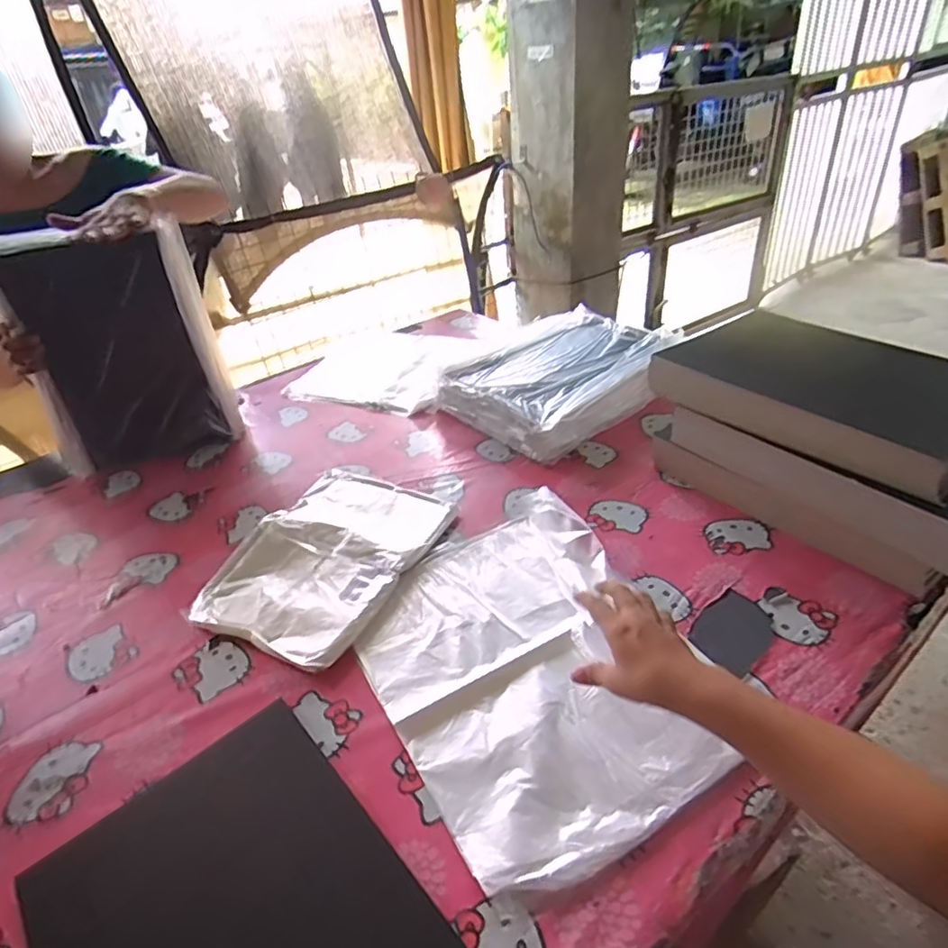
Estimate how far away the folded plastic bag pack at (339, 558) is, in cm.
81.2
